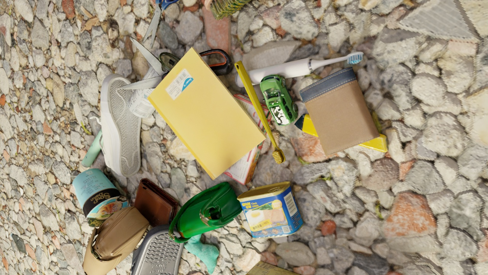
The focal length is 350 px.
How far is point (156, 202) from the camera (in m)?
0.813
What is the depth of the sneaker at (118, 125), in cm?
80.4
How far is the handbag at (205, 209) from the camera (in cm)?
68.2
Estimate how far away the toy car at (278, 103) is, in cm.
58.6
